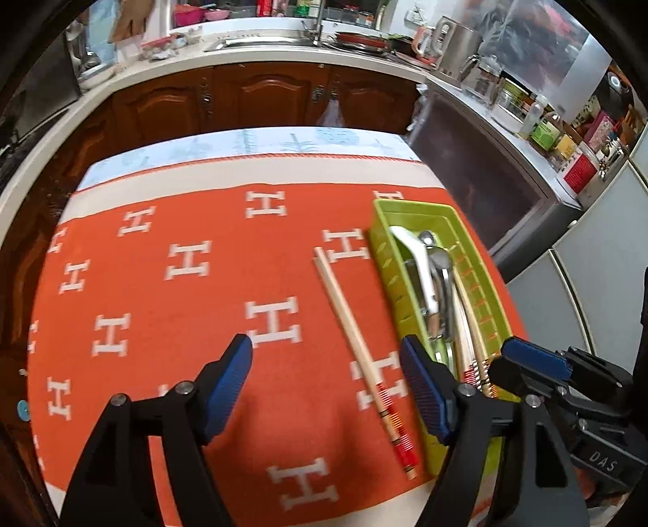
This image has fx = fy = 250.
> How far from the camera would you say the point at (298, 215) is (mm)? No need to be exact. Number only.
292
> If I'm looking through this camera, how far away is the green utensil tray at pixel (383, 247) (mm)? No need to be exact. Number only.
255
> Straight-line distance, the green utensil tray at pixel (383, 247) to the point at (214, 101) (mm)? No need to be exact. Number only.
735
